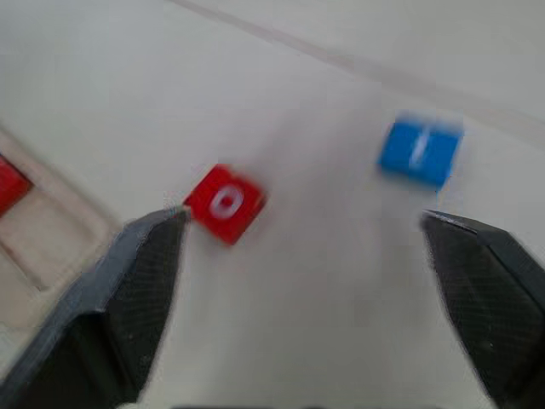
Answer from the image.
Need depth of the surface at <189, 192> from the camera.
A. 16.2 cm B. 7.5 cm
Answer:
A.
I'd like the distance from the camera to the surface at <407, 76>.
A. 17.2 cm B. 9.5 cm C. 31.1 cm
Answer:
A.
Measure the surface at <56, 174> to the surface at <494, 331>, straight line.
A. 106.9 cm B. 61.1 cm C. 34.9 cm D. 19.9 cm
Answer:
D.
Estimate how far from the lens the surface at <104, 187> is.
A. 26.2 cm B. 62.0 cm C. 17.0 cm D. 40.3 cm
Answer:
C.
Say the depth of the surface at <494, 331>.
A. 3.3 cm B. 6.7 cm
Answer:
B.
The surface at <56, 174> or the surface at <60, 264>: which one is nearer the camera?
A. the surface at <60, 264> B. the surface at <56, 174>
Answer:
A.
